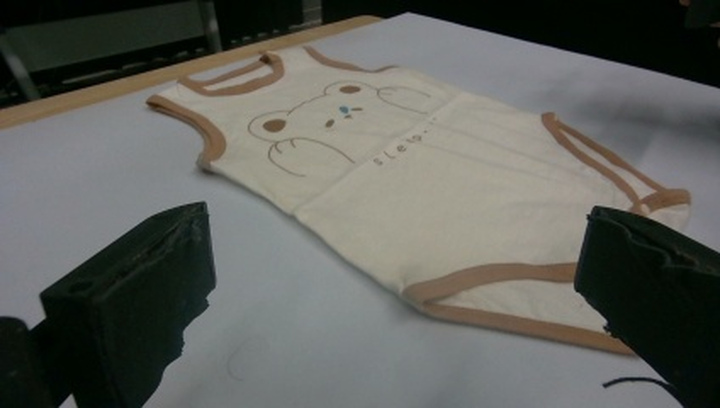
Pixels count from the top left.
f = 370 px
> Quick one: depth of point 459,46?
~0.540 meters.
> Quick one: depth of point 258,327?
~0.184 meters.
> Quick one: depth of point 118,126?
~0.330 meters.
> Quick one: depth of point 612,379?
~0.172 meters.
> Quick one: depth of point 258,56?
~0.477 meters.
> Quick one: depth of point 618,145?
~0.341 meters.
